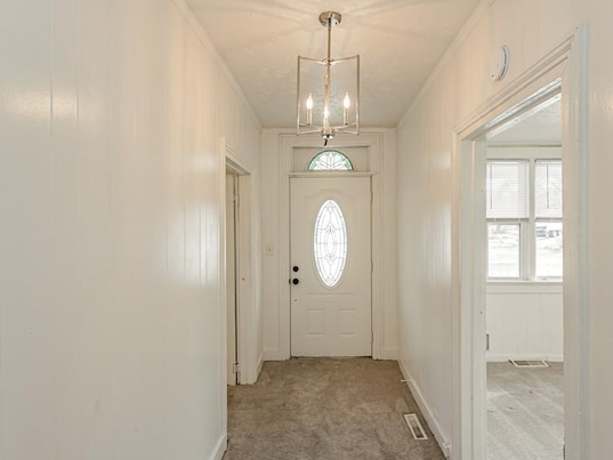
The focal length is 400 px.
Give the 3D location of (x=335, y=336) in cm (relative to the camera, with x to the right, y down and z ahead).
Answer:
(33, 123, 459)

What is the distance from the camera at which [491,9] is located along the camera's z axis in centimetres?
181

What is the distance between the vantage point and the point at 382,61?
264cm

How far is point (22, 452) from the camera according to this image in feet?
2.96

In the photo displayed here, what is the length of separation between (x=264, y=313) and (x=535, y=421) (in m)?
2.78

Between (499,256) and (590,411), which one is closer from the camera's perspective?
(590,411)

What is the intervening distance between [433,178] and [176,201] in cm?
181

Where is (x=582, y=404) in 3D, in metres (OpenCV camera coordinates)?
(0.83, 0.53, 1.16)

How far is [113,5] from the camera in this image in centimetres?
131

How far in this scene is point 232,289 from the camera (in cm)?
386

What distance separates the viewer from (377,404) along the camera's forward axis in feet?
10.9

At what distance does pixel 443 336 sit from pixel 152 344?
1.82 metres

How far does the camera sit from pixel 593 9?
110 cm

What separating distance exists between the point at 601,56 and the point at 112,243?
1.54 m

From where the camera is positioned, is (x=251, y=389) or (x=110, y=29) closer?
(x=110, y=29)

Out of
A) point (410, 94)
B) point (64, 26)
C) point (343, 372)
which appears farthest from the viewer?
point (343, 372)

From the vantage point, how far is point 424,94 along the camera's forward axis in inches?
124

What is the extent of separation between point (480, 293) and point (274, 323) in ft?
9.11

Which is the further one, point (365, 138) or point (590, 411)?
point (365, 138)

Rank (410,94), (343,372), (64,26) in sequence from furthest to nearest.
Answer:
(343,372)
(410,94)
(64,26)

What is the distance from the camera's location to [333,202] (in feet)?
15.1

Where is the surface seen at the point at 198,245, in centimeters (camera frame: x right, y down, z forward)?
(-59, 9, 221)

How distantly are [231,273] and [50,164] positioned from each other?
2944 millimetres
